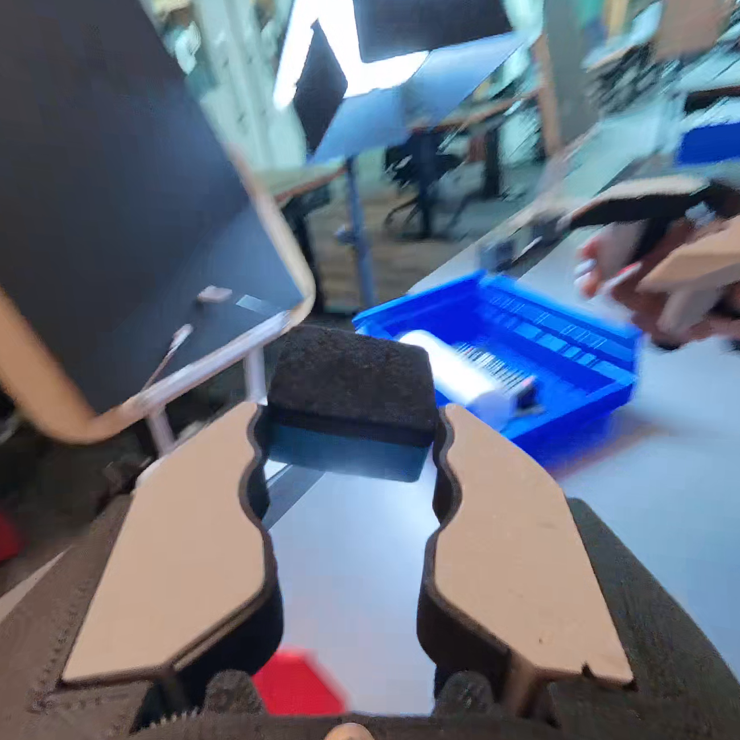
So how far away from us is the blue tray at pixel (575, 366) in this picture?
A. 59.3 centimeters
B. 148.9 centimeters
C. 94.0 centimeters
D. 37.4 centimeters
A. 59.3 centimeters

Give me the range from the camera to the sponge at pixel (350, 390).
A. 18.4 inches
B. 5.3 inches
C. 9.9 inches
B. 5.3 inches

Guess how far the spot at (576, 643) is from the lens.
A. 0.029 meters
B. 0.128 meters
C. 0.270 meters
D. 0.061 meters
D. 0.061 meters

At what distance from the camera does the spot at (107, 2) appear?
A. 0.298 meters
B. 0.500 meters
B. 0.500 meters

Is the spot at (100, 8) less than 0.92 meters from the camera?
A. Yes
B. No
A. Yes

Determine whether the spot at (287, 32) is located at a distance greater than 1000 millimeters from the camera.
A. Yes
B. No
B. No

